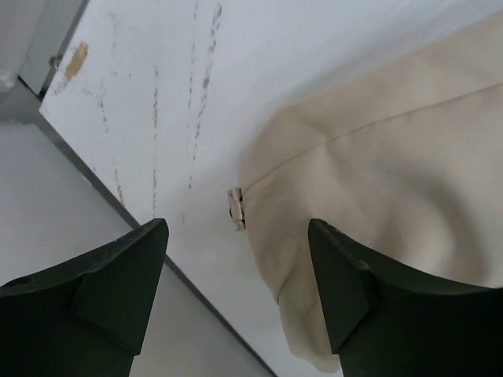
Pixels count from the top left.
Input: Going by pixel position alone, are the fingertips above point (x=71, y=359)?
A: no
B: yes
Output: B
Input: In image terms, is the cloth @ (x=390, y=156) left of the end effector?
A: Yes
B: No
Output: B
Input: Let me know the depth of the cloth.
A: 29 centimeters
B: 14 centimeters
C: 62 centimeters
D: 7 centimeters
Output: B
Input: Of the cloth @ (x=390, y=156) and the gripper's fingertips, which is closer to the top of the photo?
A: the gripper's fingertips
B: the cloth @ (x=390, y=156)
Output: B
